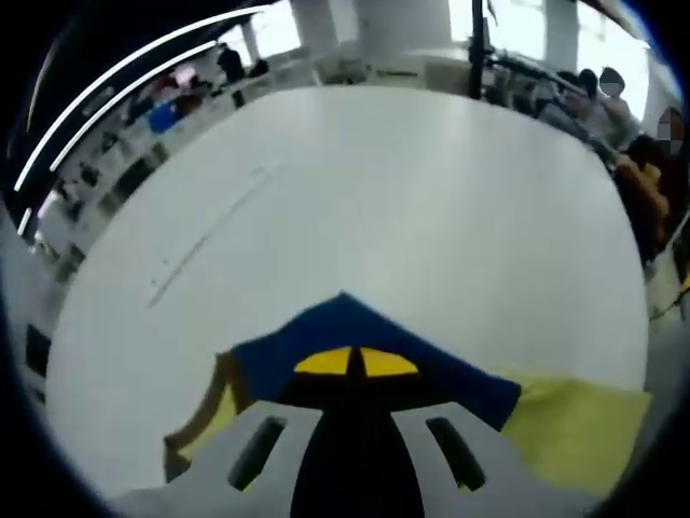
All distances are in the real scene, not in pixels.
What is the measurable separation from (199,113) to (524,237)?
2.259 m

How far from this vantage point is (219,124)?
61.8 centimetres

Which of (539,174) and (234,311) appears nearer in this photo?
(234,311)

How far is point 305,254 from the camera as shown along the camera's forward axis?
0.211 metres

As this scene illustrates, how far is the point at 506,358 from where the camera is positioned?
0.415ft

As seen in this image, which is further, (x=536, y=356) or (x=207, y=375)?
(x=207, y=375)

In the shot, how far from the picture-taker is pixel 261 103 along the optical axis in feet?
2.179

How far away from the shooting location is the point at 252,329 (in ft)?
0.564

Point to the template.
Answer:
[588, 426]

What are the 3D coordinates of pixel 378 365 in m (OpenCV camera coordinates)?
(0.010, 0.047, 0.088)

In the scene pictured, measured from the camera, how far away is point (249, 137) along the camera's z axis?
44.0cm

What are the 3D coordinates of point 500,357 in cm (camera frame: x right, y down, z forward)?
(10.6, 7.6, 12.8)

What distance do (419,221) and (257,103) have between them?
84.6cm

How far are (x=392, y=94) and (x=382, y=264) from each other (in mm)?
510

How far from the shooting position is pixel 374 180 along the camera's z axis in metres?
0.262

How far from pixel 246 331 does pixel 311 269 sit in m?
0.080

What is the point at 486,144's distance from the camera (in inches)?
11.49

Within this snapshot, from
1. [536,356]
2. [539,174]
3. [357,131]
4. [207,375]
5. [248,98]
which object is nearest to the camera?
[536,356]

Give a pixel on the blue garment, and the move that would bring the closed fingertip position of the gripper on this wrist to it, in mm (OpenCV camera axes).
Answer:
(350, 324), offset (0, 0, 33)
